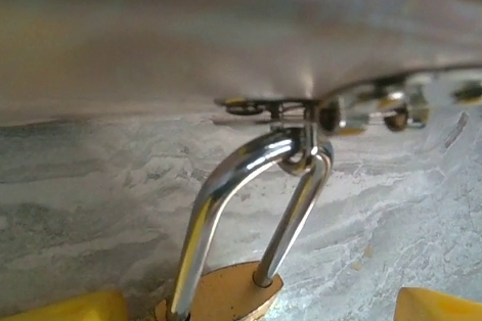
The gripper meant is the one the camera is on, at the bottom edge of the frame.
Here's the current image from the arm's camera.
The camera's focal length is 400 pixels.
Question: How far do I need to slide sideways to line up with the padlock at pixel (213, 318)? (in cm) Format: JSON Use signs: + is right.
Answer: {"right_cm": -1.0}

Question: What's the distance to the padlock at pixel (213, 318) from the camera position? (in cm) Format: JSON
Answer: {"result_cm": 9.0}

